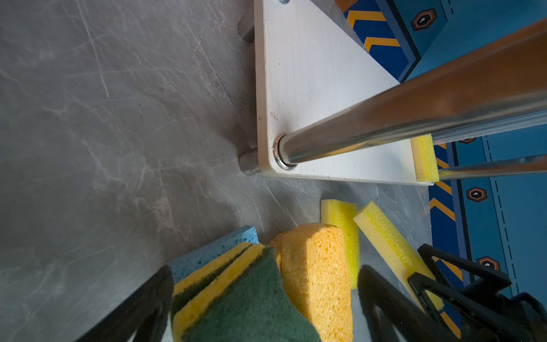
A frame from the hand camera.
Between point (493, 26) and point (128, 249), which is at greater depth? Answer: Point (493, 26).
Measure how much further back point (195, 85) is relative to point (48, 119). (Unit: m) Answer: 0.07 metres.
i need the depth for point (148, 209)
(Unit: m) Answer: 0.16 metres.
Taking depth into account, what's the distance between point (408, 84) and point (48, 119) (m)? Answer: 0.22 metres.
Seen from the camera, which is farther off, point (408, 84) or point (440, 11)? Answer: Point (440, 11).
